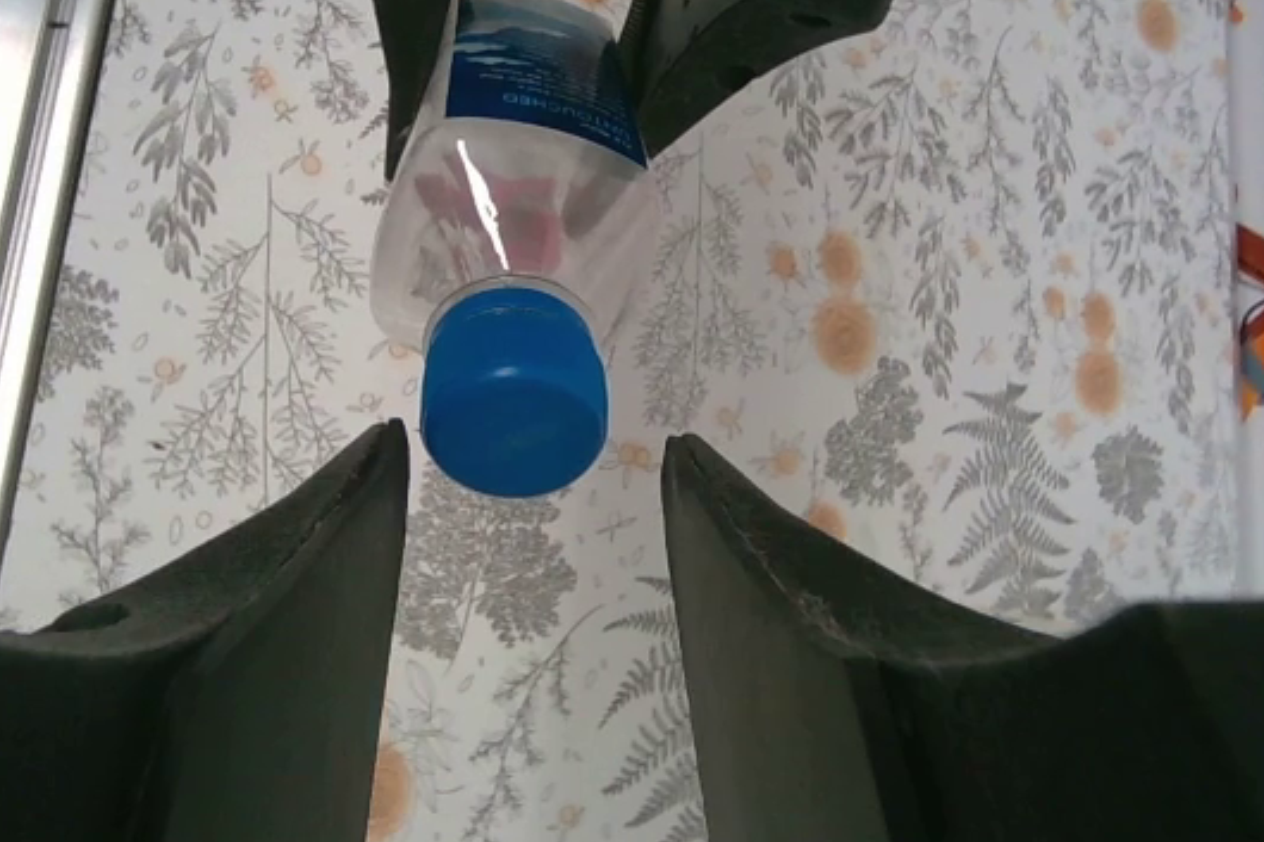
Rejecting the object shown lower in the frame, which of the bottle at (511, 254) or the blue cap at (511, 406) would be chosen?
The bottle.

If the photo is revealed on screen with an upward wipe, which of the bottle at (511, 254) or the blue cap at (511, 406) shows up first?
The blue cap.

